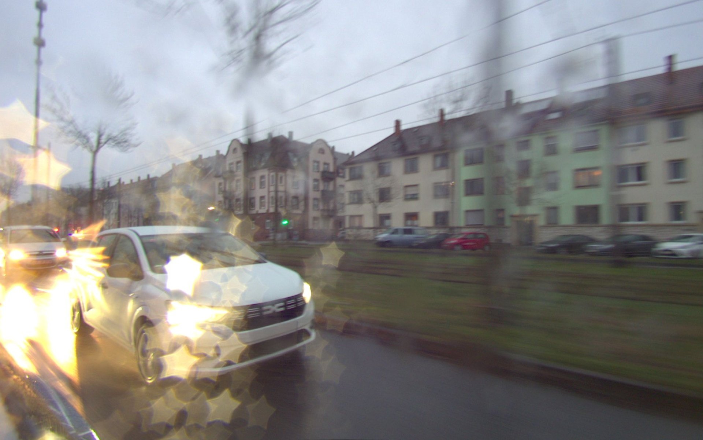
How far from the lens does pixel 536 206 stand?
33.7 meters

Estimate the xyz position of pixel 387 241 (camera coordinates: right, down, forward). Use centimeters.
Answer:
(359, 191, 3143)

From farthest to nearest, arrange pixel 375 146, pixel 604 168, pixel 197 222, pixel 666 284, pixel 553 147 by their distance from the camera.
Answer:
pixel 197 222
pixel 375 146
pixel 553 147
pixel 604 168
pixel 666 284

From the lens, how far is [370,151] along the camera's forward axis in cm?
4927

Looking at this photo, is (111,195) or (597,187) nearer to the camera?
(597,187)

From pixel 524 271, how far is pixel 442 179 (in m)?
30.0

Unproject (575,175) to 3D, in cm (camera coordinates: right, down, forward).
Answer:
(1997, -370, 3188)

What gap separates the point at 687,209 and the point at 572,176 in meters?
7.95

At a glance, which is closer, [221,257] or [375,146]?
[221,257]

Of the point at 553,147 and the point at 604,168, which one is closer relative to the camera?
the point at 604,168

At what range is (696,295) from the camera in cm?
684

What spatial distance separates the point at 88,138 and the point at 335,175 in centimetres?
5333

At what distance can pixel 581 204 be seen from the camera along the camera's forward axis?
31.5 m

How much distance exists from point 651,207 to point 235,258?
34338 mm

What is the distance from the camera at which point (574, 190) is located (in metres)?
31.8

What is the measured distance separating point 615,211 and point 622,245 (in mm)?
1233

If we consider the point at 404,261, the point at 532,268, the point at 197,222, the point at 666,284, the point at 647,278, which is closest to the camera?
the point at 666,284

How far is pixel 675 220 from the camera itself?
2765 cm

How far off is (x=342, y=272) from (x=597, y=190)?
96.9 feet

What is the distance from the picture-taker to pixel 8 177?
34.8 meters

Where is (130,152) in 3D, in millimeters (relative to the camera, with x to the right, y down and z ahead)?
(-10532, -3139, 17895)

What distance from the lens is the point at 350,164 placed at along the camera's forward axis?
48.2 meters

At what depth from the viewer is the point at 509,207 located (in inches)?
1392
